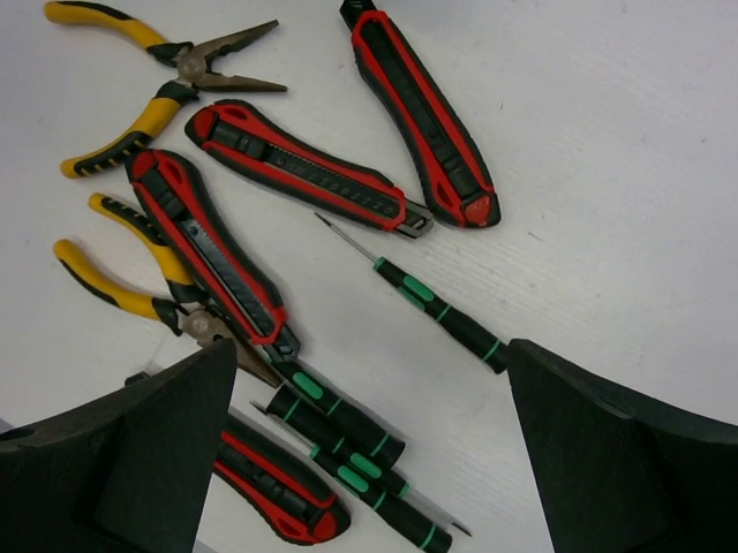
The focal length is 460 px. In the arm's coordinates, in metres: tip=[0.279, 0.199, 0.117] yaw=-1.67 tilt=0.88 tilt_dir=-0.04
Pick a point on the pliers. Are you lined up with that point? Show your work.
Pliers: at (188, 58)
Going straight down, the gripper lands at: (386, 326)
Gap right in the image ≈ -0.118 m
Gap up in the image ≈ 0.165 m
Image right, in the arm's axes = (cos(yaw), sin(yaw)) = (cos(-1.67), sin(-1.67)) = (-0.099, -0.995)
Image up, in the arm's axes = (-sin(yaw), cos(yaw)) = (0.995, -0.099)
Move = gap right × image right + gap up × image up = -0.118 × (-0.099, -0.995) + 0.165 × (0.995, -0.099) = (0.176, 0.101) m
New position = tip + move = (0.279, 0.199) + (0.176, 0.101) = (0.455, 0.300) m
Length of the move = √(0.176² + 0.101²) = 0.203 m
Lined up (within 0.02 m)? 0.203 ≥ 0.02, so no
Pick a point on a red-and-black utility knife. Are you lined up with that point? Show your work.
Red-and-black utility knife: at (228, 129)
Going straight down, the gripper lands at: (386, 326)
Gap right in the image ≈ -0.090 m
Gap up in the image ≈ 0.118 m
Image right, in the arm's axes = (cos(yaw), sin(yaw)) = (cos(-1.67), sin(-1.67)) = (-0.099, -0.995)
Image up, in the arm's axes = (-sin(yaw), cos(yaw)) = (0.995, -0.099)
Move = gap right × image right + gap up × image up = -0.090 × (-0.099, -0.995) + 0.118 × (0.995, -0.099) = (0.126, 0.078) m
New position = tip + move = (0.279, 0.199) + (0.126, 0.078) = (0.405, 0.277) m
Length of the move = √(0.126² + 0.078²) = 0.148 m
Lined up (within 0.02 m)? 0.148 ≥ 0.02, so no
